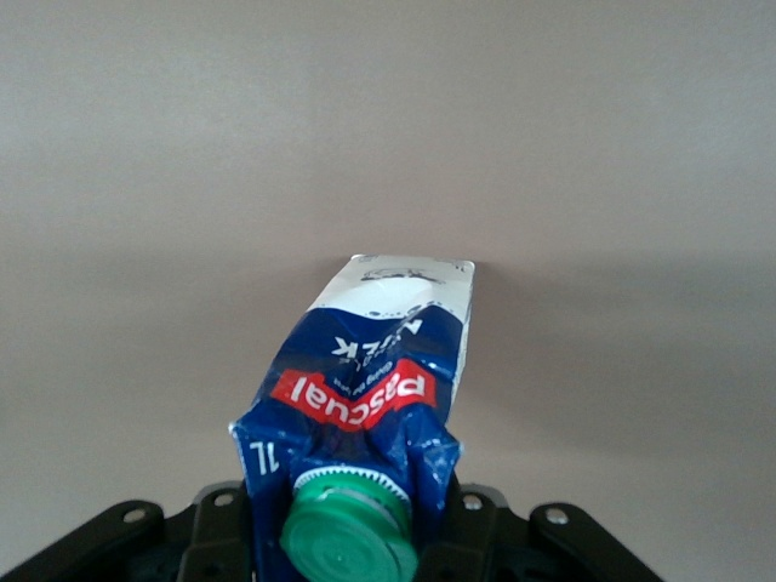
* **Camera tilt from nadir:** 16 deg
